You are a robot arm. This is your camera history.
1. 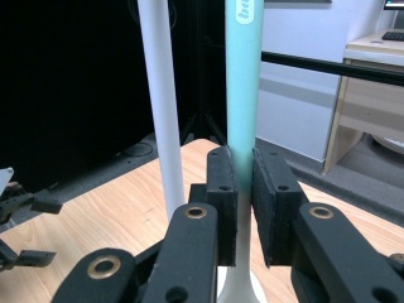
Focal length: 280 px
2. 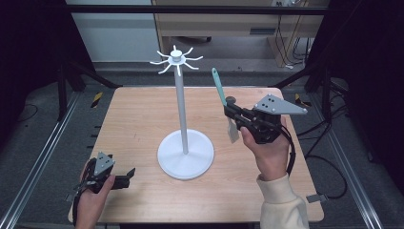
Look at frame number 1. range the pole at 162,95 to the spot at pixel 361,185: 5 ft
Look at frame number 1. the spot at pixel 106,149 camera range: 5 ft
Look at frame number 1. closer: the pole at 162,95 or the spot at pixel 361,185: The pole at 162,95
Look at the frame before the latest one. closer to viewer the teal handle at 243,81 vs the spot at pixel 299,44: The teal handle at 243,81
